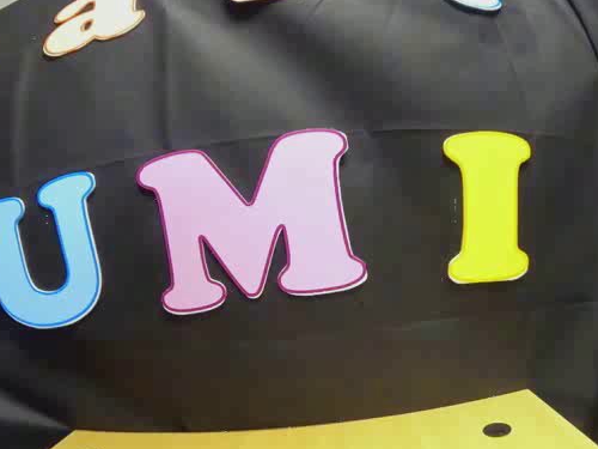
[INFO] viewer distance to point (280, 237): 0.624 meters
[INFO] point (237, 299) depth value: 0.628 meters
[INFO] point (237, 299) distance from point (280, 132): 0.323 meters
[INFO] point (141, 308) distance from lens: 0.629 meters
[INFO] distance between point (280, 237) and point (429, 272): 0.261 meters
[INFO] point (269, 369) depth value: 0.644 meters
